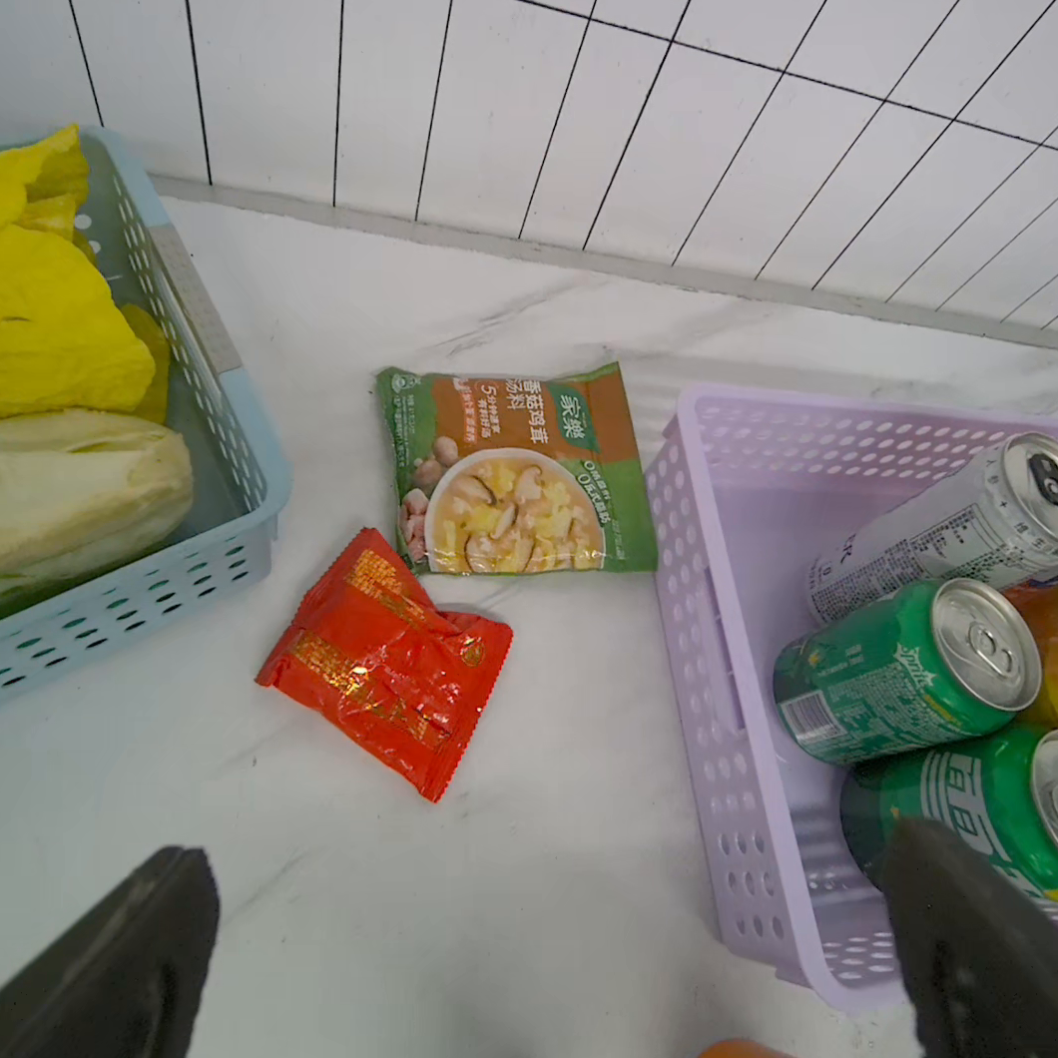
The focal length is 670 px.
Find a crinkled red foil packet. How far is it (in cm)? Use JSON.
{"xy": [385, 657], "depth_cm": 30.5}
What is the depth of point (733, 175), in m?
0.47
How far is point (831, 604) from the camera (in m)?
0.39
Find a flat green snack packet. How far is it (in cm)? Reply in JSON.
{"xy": [515, 472], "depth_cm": 37.3}
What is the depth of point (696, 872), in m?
0.33
